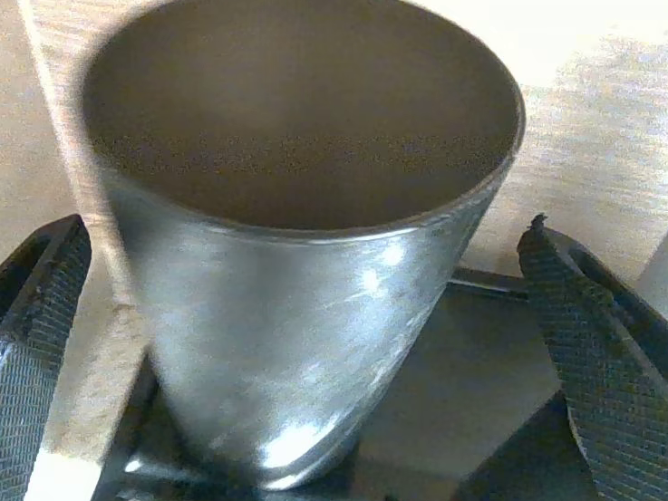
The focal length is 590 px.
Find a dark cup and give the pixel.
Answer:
(293, 233)

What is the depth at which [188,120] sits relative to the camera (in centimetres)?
12.4

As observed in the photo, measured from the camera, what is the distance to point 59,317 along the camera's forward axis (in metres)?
0.09

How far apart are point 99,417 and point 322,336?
180mm

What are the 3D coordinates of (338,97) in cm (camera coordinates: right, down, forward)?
(0.1, -3.4, 13.3)

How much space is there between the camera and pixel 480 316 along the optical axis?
22.5cm

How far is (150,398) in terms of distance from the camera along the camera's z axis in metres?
0.17

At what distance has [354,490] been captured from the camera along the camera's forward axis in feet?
0.56

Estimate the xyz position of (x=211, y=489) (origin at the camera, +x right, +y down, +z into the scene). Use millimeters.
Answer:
(-34, 67, 158)

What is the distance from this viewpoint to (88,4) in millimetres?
182

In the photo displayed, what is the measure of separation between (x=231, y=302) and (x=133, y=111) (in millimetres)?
46

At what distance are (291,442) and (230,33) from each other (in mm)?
90

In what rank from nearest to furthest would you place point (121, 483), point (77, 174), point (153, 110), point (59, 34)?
point (153, 110)
point (121, 483)
point (59, 34)
point (77, 174)

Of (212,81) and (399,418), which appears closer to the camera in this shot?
(212,81)

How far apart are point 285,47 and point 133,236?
60mm

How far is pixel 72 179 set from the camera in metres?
0.23

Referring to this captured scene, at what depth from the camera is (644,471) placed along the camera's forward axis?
0.08m

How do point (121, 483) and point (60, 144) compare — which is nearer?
point (121, 483)
